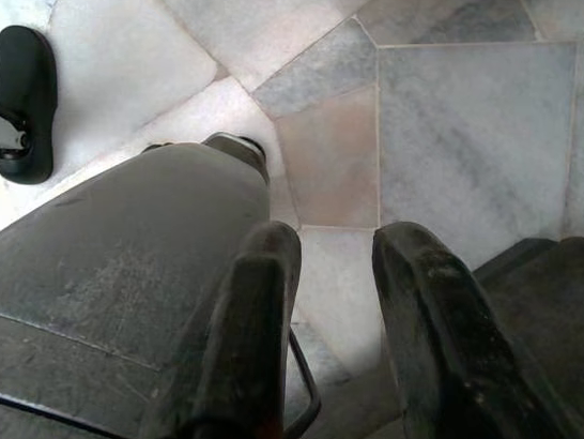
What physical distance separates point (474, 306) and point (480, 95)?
0.607 meters

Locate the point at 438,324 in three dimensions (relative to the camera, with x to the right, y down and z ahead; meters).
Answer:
(0.021, 0.015, 0.063)

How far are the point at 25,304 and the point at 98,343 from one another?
0.019m

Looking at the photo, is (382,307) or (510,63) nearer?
(382,307)

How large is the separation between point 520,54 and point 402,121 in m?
0.187

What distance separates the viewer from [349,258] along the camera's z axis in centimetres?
64.1

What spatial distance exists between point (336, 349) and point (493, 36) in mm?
505

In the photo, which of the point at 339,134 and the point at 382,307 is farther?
the point at 339,134

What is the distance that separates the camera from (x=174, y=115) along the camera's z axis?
583mm

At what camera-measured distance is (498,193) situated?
0.628 m

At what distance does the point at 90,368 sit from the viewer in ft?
0.291

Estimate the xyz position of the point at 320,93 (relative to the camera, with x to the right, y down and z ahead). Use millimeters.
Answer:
(39, -170, 582)

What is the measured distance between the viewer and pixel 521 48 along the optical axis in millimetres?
578

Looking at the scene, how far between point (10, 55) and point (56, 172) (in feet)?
0.502

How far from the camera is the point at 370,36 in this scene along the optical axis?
0.565m

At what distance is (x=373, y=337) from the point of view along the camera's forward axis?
675 millimetres

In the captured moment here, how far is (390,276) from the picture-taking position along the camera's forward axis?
86mm

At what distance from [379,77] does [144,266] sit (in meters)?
0.531

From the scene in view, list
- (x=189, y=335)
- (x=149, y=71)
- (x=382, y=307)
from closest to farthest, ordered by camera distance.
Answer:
(x=189, y=335) < (x=382, y=307) < (x=149, y=71)

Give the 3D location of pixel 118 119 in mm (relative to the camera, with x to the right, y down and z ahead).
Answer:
(-230, -133, 582)

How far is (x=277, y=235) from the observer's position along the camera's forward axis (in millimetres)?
92

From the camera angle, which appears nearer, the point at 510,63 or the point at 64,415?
the point at 64,415

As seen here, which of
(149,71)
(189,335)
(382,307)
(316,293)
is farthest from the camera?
(316,293)
